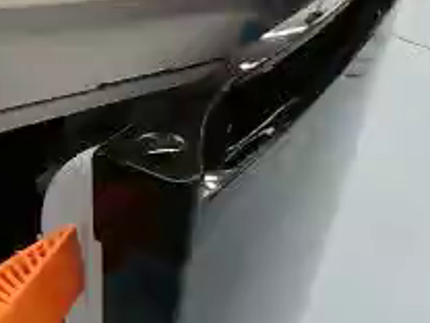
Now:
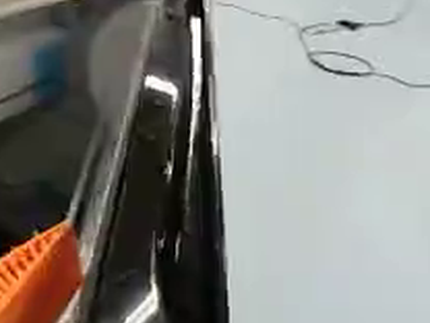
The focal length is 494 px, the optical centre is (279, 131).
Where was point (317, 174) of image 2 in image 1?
out of view
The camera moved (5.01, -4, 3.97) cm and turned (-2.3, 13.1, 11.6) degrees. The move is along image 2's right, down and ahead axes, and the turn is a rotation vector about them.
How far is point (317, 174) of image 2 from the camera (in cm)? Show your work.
Same point in image 1: out of view, so can't triangulate
Estimated depth ≈ 156.5 cm
